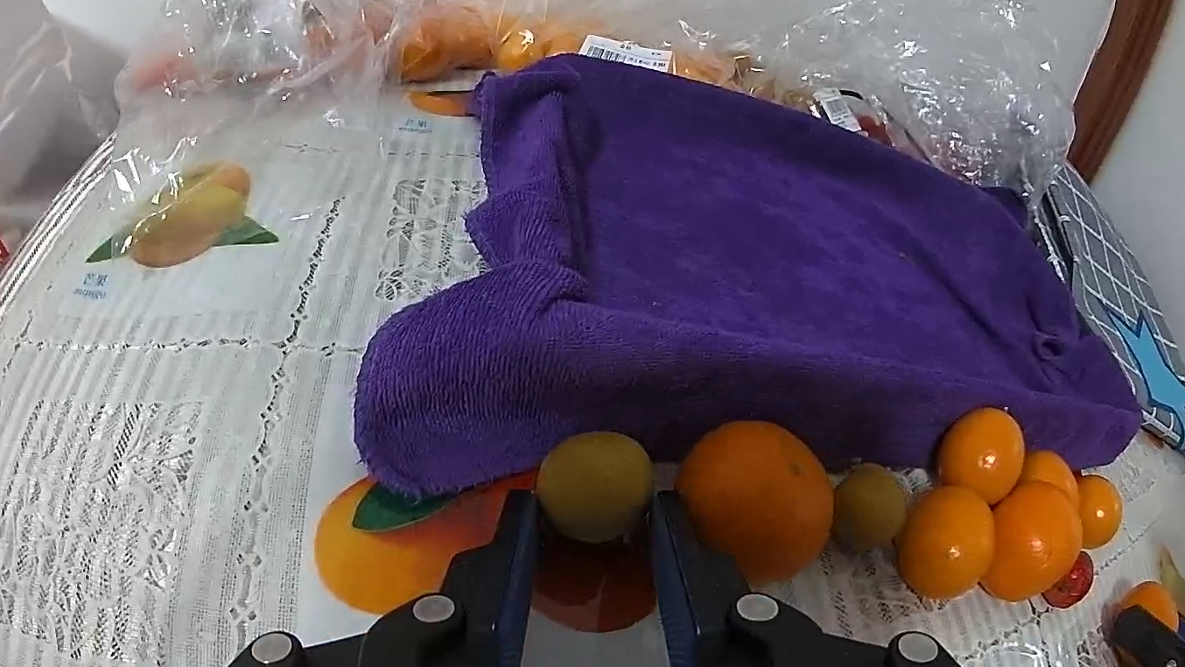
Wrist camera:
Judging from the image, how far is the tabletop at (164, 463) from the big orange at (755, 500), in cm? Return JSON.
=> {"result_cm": 15.3}
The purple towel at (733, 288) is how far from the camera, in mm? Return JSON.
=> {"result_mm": 201}
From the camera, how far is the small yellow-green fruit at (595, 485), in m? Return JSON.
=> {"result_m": 0.115}
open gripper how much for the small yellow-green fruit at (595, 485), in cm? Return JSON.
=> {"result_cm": 2.6}
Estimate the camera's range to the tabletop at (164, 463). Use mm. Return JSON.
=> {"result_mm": 111}
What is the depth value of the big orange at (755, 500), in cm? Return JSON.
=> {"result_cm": 11.5}
